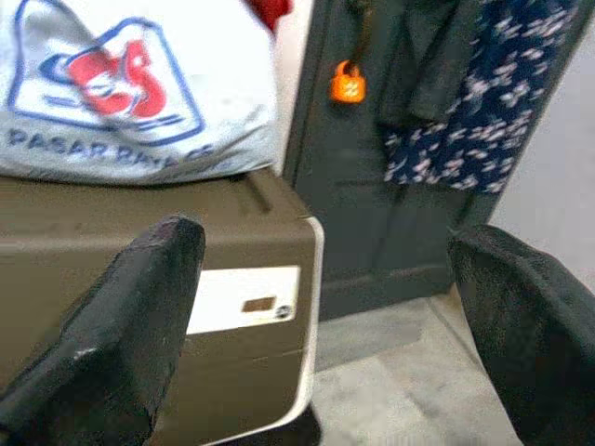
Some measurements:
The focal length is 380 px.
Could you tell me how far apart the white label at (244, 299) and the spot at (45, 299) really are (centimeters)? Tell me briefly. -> From the white label at (244, 299) to the spot at (45, 299) it is 14.2 cm.
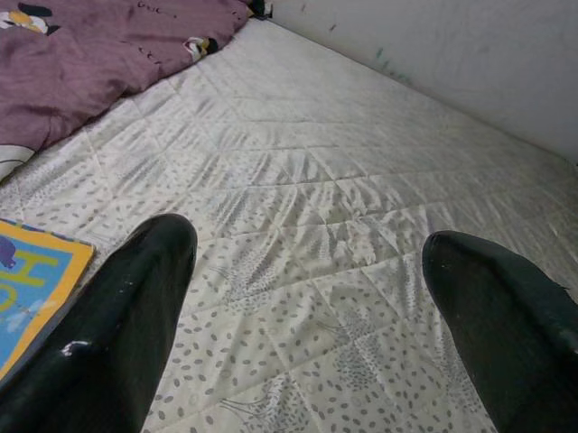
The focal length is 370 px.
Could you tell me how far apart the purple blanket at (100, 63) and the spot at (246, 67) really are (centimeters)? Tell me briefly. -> From the purple blanket at (100, 63) to the spot at (246, 67) it is 36.8 cm.
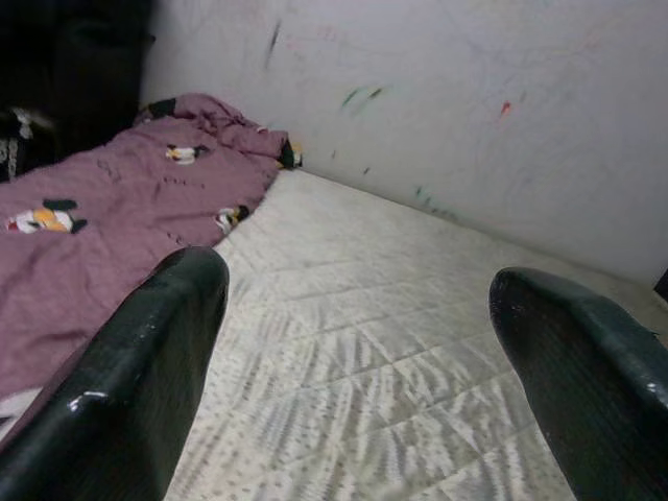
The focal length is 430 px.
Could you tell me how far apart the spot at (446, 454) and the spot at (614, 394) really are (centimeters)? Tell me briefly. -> From the spot at (446, 454) to the spot at (614, 394) it is 57.9 cm.
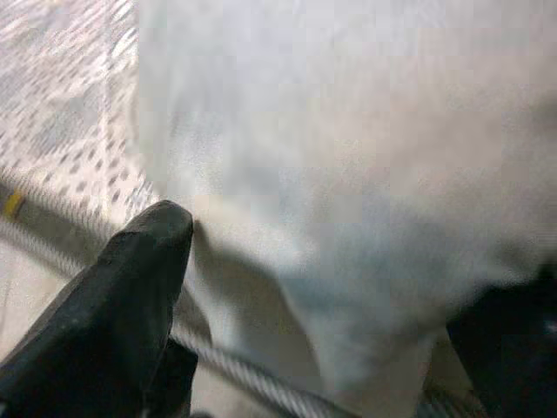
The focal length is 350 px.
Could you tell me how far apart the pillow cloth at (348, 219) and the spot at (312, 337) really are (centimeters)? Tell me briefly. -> From the pillow cloth at (348, 219) to the spot at (312, 337) it is 4.1 cm.
